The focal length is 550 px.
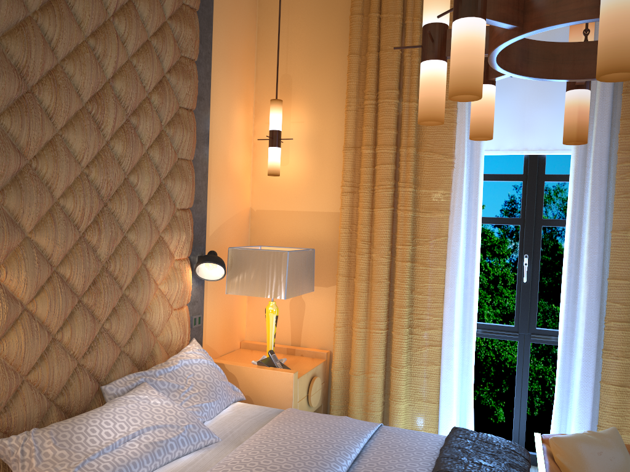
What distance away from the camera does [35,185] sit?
2191mm

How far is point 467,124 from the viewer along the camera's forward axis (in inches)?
136

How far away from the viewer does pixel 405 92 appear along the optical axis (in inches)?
139

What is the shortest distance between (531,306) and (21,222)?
3.11 metres

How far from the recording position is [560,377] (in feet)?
11.0

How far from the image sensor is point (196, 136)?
3.33 metres

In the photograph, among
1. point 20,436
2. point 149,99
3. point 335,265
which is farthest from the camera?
point 335,265

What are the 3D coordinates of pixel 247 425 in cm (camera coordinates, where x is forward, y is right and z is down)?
(285, -36, 93)

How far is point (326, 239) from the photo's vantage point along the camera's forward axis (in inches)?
156

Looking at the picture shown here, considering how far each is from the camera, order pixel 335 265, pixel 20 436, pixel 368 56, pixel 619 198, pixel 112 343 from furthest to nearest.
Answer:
1. pixel 335 265
2. pixel 368 56
3. pixel 619 198
4. pixel 112 343
5. pixel 20 436

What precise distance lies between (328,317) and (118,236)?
5.81 ft

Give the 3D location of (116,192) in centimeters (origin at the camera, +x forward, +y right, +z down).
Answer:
(267, -97, -27)

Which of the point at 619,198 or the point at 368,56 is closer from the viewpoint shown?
the point at 619,198

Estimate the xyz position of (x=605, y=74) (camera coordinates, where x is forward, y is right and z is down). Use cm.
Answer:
(119, 63, -38)

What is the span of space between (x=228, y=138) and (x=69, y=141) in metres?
1.53

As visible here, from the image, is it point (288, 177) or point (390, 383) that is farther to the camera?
point (288, 177)

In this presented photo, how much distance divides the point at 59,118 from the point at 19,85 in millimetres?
223

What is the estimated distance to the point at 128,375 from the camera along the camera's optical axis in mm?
2762

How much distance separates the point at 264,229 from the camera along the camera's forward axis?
4128mm

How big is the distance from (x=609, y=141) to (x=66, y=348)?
3127 millimetres

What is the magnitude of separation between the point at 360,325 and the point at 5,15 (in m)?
2.59

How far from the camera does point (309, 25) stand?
396 centimetres

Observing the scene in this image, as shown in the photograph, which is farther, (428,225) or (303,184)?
(303,184)
